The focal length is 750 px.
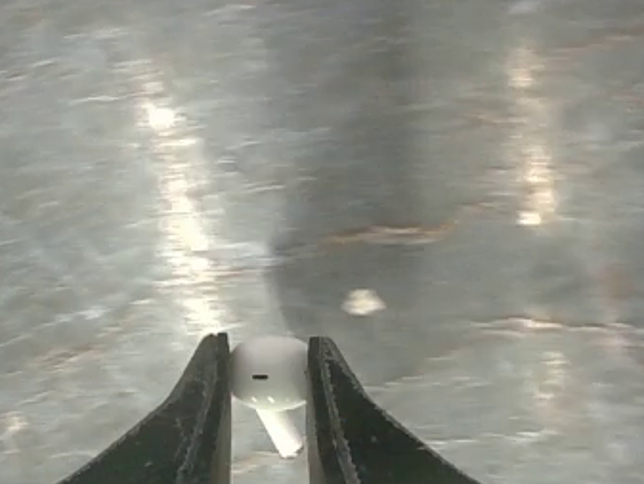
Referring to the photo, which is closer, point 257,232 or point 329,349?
point 329,349

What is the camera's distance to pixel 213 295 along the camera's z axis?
176 millimetres

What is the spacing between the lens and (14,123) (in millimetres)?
168

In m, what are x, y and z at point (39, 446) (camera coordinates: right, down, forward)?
(-0.075, 0.054, 0.193)

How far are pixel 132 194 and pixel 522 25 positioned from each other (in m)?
0.092

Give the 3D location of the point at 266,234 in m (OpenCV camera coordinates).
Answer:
(-0.013, -0.002, 0.171)

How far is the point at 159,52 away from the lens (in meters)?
0.161

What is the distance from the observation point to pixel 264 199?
0.168m

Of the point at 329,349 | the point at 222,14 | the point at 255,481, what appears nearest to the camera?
the point at 329,349

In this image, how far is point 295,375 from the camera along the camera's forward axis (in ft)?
0.482

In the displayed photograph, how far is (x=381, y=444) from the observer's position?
0.302ft

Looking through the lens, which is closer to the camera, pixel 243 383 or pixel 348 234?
pixel 243 383

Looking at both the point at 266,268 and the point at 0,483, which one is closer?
the point at 266,268

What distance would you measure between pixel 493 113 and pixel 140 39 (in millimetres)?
77

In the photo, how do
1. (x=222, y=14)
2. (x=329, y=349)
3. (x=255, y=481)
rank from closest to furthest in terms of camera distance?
1. (x=329, y=349)
2. (x=222, y=14)
3. (x=255, y=481)

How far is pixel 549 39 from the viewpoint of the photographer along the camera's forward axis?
0.502ft

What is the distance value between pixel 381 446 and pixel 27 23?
12.4 cm

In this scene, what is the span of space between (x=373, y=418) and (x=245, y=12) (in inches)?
3.68

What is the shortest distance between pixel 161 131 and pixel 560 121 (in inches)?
3.37

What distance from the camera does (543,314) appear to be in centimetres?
17.0

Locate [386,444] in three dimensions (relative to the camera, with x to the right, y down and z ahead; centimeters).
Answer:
(0.8, 2.5, 9.2)

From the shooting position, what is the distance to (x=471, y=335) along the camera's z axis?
17.3cm

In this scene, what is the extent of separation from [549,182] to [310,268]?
55mm
